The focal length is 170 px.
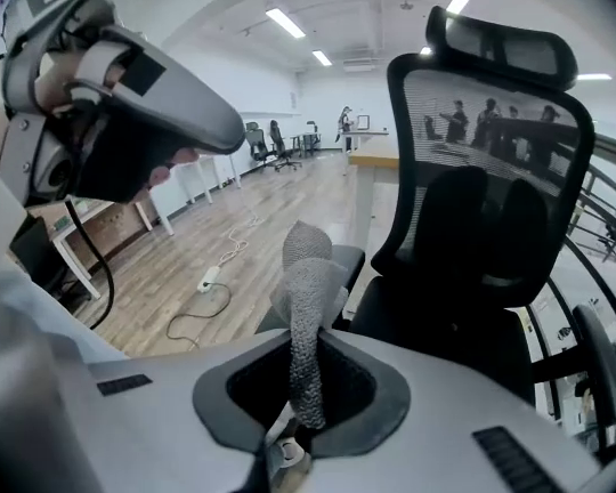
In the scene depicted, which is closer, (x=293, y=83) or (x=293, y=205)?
(x=293, y=205)

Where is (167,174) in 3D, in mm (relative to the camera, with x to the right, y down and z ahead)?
(-91, -47, 88)

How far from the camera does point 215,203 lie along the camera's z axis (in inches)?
98.95

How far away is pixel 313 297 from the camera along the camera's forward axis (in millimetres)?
101

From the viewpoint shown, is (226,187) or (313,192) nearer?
(313,192)

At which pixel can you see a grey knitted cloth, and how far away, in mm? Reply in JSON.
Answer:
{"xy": [308, 304], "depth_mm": 98}

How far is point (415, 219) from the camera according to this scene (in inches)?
13.44

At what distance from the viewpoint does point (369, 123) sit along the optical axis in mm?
4408

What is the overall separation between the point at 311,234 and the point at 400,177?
0.31 m

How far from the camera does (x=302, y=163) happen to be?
165.17 inches

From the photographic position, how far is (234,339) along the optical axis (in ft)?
2.61

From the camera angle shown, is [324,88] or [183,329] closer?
[183,329]

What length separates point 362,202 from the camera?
49.3 centimetres

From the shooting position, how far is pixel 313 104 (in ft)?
14.95

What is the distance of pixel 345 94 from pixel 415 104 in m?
5.80

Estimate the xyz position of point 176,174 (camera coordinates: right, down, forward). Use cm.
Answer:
(-212.1, -116.1, 224.8)

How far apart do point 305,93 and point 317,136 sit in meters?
1.59

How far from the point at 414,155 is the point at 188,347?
4.035ft
